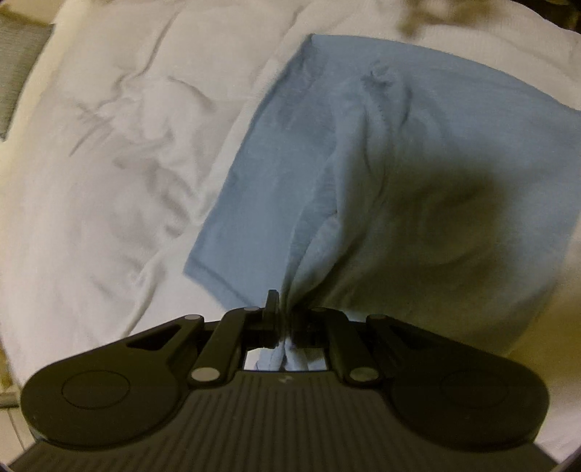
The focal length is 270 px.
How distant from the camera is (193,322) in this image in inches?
3.63

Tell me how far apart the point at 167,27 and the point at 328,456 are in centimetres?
53.8

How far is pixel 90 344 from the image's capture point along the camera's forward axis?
295mm

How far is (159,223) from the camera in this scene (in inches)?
10.83

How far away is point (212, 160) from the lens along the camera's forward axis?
10.44 inches

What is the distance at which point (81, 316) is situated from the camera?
0.961 ft

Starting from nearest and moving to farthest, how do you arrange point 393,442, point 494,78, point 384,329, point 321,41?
point 393,442
point 384,329
point 494,78
point 321,41

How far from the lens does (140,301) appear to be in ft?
0.892

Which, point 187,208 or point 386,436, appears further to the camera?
point 187,208

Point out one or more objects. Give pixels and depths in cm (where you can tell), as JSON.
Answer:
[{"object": "white bed cover", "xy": [108, 145]}, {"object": "grey pillow", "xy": [18, 73]}, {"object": "light blue garment", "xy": [363, 163], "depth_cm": 16.3}]

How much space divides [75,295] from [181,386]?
1.209 ft

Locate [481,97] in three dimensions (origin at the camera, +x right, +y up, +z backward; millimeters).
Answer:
(133, 93, -132)

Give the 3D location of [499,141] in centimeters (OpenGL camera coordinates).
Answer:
(13.8, 6.0, -12.8)

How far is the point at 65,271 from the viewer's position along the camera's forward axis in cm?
29.5

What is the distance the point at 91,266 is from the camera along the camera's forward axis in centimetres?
29.1

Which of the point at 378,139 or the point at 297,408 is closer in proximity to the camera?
the point at 297,408

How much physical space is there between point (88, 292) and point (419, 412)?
0.391 m

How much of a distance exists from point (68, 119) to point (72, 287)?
0.390 meters
